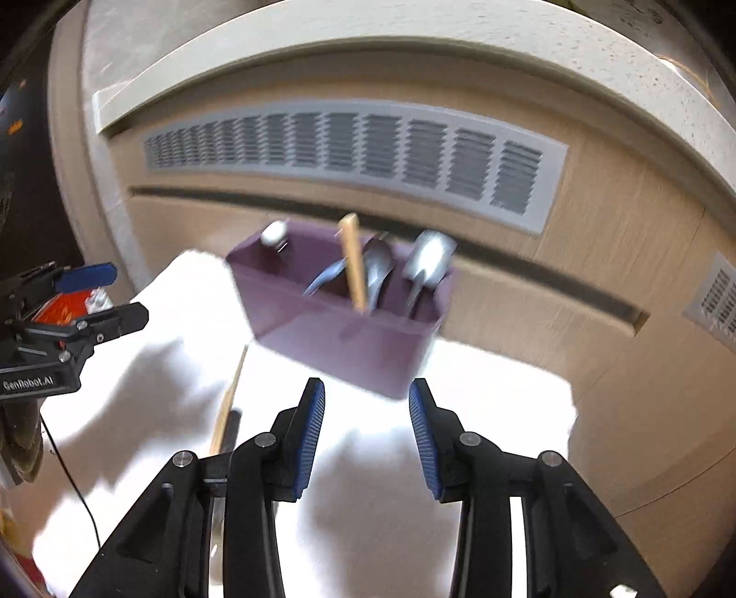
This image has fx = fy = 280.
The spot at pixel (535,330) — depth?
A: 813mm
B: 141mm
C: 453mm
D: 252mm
D
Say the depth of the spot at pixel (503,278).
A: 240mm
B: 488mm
A
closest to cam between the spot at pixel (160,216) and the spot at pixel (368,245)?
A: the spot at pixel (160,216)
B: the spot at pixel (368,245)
B
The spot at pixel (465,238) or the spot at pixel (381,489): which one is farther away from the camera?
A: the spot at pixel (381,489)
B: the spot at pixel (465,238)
B
